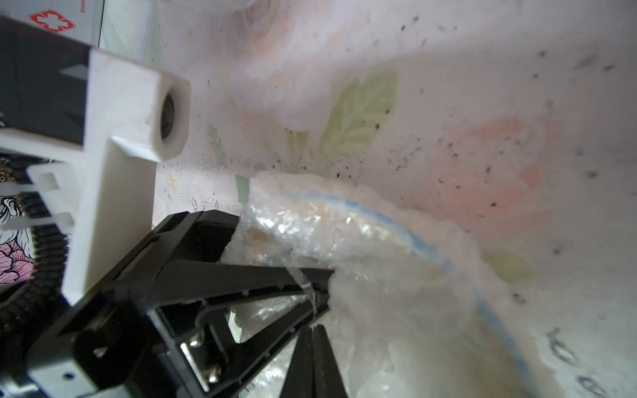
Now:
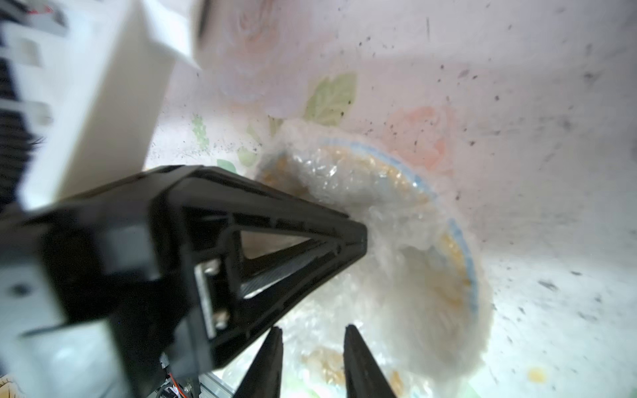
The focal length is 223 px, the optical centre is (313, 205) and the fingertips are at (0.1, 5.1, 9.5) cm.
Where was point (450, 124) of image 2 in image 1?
[552, 143]
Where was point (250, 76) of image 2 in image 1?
[262, 81]
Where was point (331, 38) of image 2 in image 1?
[360, 24]
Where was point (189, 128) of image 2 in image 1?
[206, 140]
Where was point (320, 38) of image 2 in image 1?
[345, 25]
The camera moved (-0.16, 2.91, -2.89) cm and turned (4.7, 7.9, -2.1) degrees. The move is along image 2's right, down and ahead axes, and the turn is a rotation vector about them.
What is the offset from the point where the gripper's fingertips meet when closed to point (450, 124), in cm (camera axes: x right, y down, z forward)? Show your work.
Same point in image 1: (552, 143)
Lens distortion: small
Without the rotation = (552, 143) rotated by (-4.7, -7.9, 2.1) degrees = (493, 176)
Shift in y = 176 - 124 = 52 px
Pixels from centre = 176 - 205 = -29 px
Depth = (focal length * move down - pixels from centre * move ahead) / shift = (223 * 2.91 - (-29) * (-2.89)) / 52 = (648.93 - 83.81) / 52 = 565.12 / 52 = 10.9 cm
Right of the camera ~ 6.7 cm
Down from the camera ~ -3.7 cm
Offset = (right, down, depth) - fingertips = (6.7, -3.7, 10.9) - (0.1, 5.1, 9.5) = (6.6, -8.8, 1.4) cm
Between the fingers? no
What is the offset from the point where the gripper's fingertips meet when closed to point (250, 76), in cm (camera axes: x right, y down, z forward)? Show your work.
Same point in image 1: (262, 81)
Lens distortion: small, but non-square pixels can throw off triangulation
Depth ~ 17.5 cm
Right of the camera ~ -4.9 cm
Down from the camera ~ -9.5 cm
Offset = (right, down, depth) - fingertips = (-4.9, -9.5, 17.5) - (0.1, 5.1, 9.5) = (-5.0, -14.6, 8.0) cm
Between the fingers? no
